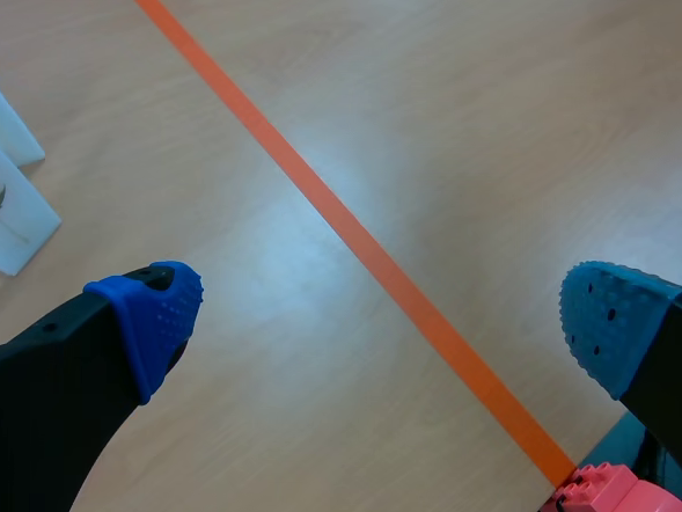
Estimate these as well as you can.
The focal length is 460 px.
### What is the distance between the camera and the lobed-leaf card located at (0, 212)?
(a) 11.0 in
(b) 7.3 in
a

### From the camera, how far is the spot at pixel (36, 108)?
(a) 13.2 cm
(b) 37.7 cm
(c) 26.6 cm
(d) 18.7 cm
b

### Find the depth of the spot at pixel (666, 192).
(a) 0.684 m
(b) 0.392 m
b

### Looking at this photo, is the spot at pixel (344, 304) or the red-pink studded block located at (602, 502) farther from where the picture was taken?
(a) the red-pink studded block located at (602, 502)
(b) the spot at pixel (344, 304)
b

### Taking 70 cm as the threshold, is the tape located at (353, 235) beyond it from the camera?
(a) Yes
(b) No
b

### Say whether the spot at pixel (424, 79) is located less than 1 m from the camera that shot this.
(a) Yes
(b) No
a

